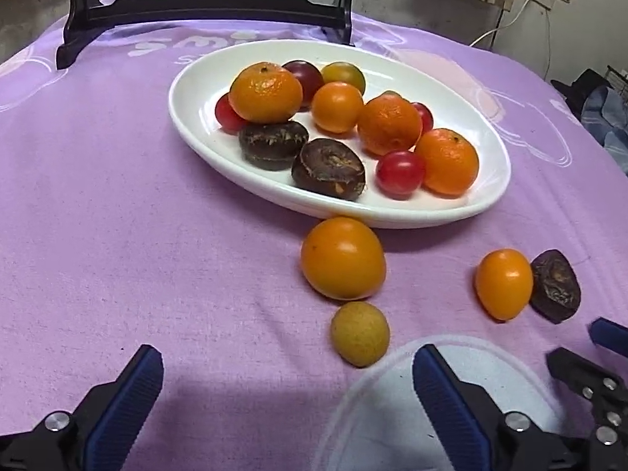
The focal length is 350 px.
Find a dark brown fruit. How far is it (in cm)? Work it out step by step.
Pixel: (328, 168)
Opposite edges: (295, 158), (365, 176)
Size in pixels = sqrt((365 - 295)^2 + (176 - 158)^2) = 72 px
Real size: about 4.0 cm
Distance = focal length * real size / size in pixels = 350 * 4.0 / 72 = 19.4 cm
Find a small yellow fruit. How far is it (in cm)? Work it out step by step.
Pixel: (360, 333)
Opposite edges: (339, 354), (381, 312)
Size in pixels = sqrt((381 - 339)^2 + (354 - 312)^2) = 59 px
Real size: about 2.5 cm
Distance = focal length * real size / size in pixels = 350 * 2.5 / 59 = 14.8 cm
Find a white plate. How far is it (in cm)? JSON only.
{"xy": [204, 80], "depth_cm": 25.1}
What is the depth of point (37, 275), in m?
0.152
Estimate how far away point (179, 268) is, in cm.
16.8
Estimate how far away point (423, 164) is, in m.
0.197
